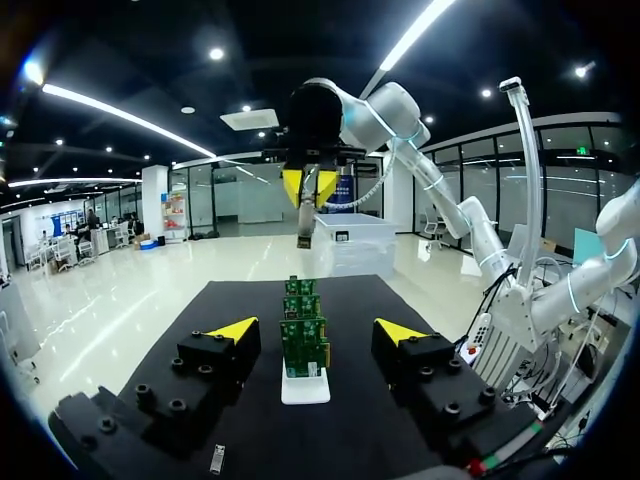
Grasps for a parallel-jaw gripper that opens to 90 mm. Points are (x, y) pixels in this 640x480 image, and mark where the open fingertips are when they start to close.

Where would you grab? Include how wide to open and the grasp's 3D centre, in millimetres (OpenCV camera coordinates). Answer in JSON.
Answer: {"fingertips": [[275, 327], [332, 331]], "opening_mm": 81, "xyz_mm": [-26, 121, 276]}

